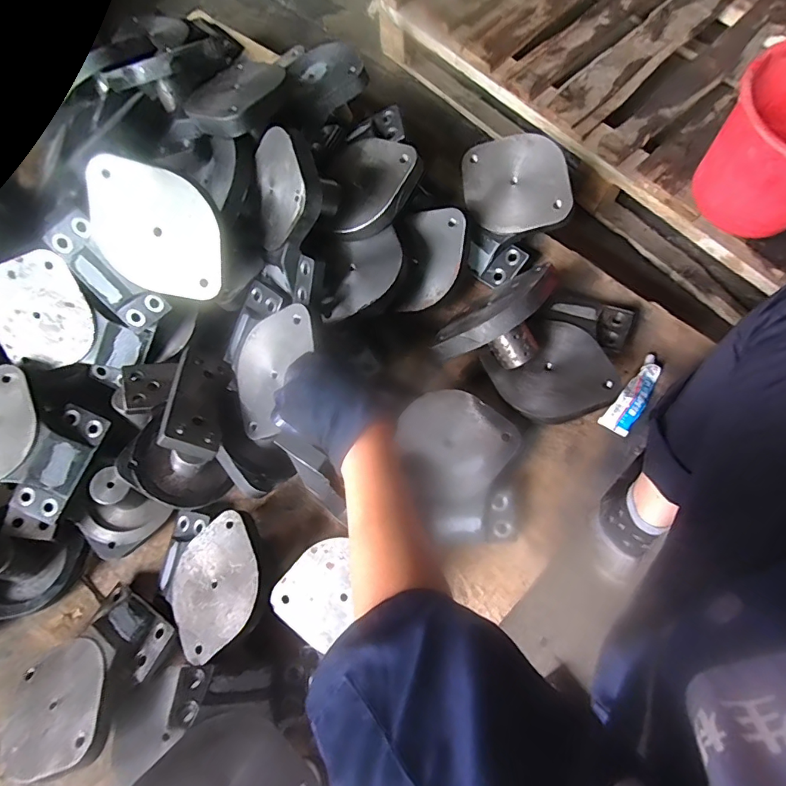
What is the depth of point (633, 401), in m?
0.601
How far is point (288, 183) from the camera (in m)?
0.521
